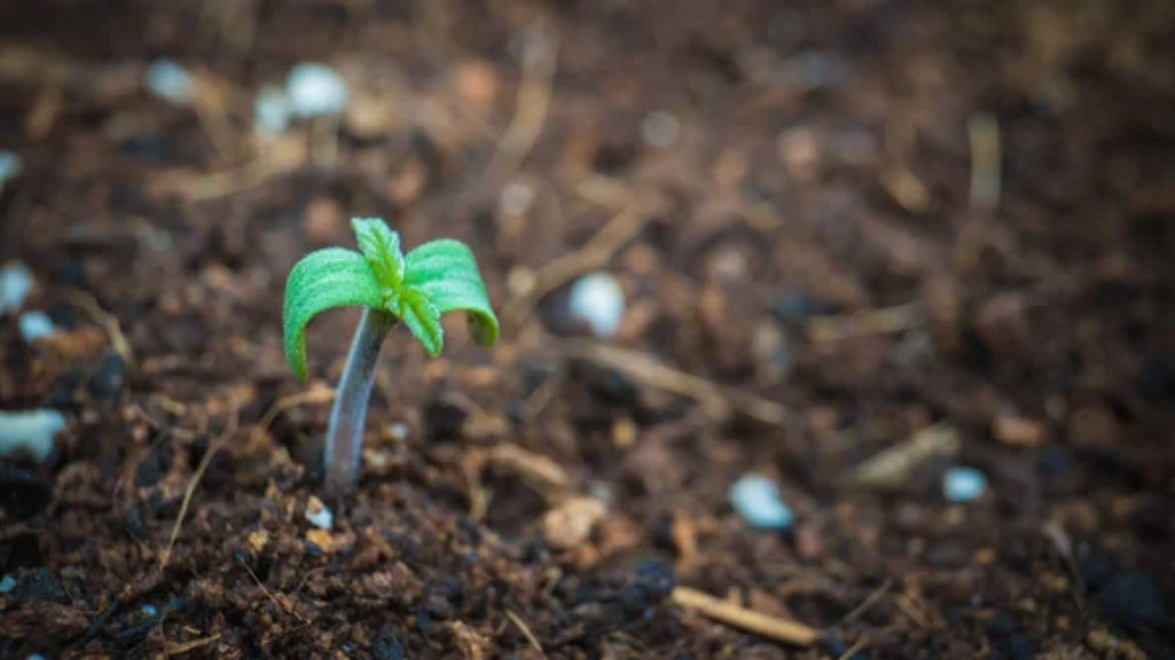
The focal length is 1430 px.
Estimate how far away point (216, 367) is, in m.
0.177
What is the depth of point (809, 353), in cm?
21.6
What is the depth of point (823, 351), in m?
0.216
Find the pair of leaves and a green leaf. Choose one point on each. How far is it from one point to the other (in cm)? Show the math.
Pair of leaves: pixel (388, 288), depth ≈ 14.4 cm
Green leaf: pixel (324, 294), depth ≈ 13.9 cm
Offset across the image ≈ 0.6 cm
Depth offset = 14.4 − 13.9 = 0.5 cm
Straight-line distance = √(offset across the image² + depth offset²) = √(0.6² + 0.5²) = 0.8 cm
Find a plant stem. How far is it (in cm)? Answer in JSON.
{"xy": [353, 402], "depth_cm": 15.6}
